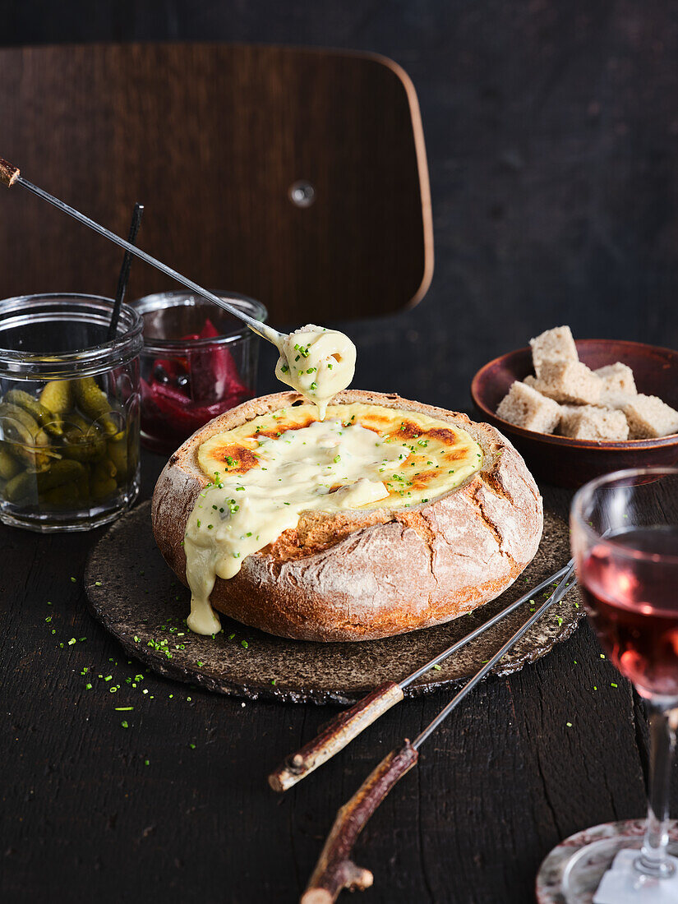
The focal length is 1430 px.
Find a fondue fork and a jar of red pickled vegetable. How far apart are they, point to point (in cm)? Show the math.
Fondue fork: at (388, 699), depth ≈ 74.2 cm
Jar of red pickled vegetable: at (192, 363), depth ≈ 106.4 cm
Offset across the image ≈ 23.6 cm
Depth offset = 106.4 - 74.2 = 32.2 cm
Total distance = sqrt(offset across the image^2 + depth offset^2) = sqrt(23.6^2 + 32.2^2) = 39.9 cm
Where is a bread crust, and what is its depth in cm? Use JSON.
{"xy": [369, 544], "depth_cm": 80.1}
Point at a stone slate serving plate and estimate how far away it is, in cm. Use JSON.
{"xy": [295, 661], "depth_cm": 80.8}
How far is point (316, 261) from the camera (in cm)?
143.0
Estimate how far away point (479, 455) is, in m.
0.89
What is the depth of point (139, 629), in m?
0.83
